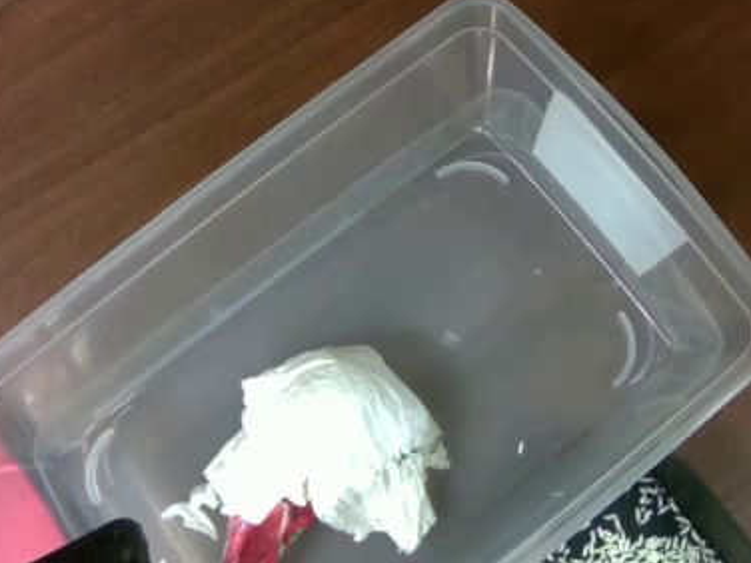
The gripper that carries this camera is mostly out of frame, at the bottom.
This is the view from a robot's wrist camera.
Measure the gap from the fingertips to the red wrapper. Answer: 9.3 inches
